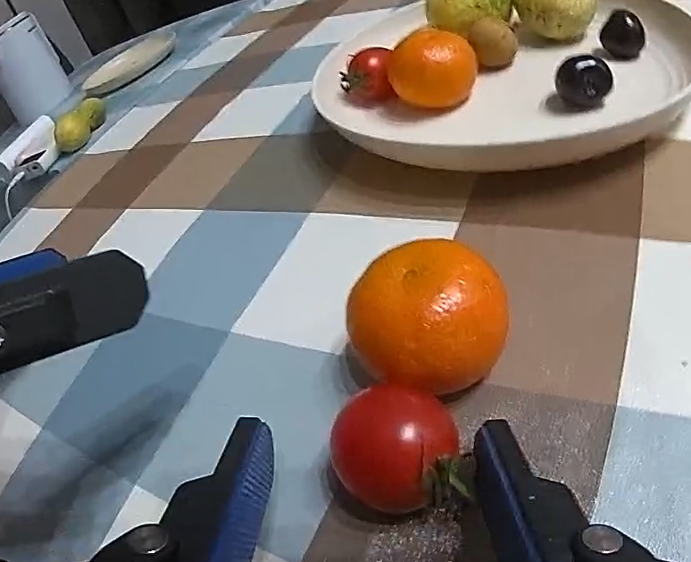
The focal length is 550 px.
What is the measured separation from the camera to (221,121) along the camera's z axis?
13.47 inches

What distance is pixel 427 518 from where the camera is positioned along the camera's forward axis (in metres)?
0.125

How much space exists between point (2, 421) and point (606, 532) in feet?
0.785

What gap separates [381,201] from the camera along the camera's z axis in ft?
0.727

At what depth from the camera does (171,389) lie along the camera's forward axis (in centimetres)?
18.6

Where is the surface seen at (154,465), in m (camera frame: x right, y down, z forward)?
(-0.063, 0.059, 0.164)

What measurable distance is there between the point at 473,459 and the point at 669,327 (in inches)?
2.87

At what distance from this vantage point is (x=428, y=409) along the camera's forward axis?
0.401ft

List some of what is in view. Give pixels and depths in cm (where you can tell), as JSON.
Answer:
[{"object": "loose red tomato", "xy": [393, 460], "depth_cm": 11.4}, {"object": "cream plate", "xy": [656, 104]}, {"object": "loose orange", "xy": [428, 315], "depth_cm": 12.8}]

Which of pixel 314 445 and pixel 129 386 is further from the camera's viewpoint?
pixel 129 386

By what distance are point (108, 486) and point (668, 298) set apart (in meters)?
0.189

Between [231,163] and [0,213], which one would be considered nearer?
[231,163]

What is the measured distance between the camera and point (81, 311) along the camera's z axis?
0.373ft

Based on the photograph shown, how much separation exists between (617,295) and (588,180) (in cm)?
5.9

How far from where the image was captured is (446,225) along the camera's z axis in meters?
0.199

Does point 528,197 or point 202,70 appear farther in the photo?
point 202,70

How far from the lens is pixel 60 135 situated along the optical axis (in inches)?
26.83

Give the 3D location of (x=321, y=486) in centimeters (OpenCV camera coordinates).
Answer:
(-0.7, 5.5, 14.1)
